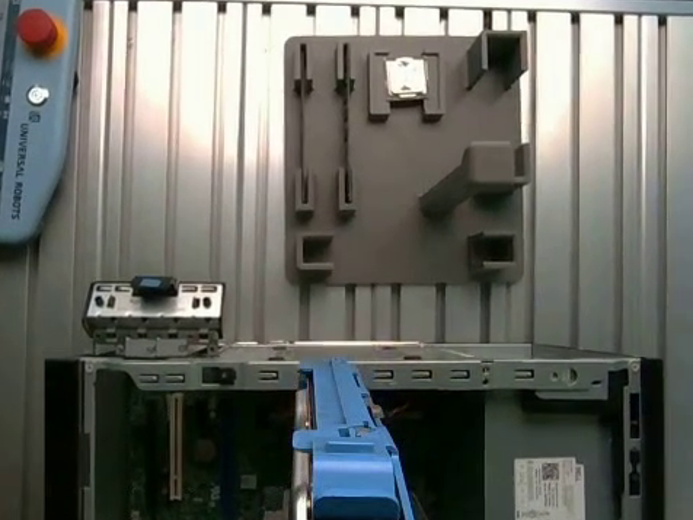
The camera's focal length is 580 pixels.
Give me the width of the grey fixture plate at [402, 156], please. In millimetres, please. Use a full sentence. The width of the grey fixture plate at [402, 156] is 204 millimetres.
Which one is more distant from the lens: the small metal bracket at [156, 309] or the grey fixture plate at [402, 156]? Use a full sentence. For the small metal bracket at [156, 309] versus the grey fixture plate at [402, 156], the deeper object is the grey fixture plate.
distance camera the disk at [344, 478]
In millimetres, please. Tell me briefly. The disk at [344, 478] is at a depth of 112 millimetres.
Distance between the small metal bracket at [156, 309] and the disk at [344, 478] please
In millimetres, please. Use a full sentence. The vector from the small metal bracket at [156, 309] to the disk at [344, 478] has a length of 279 millimetres.
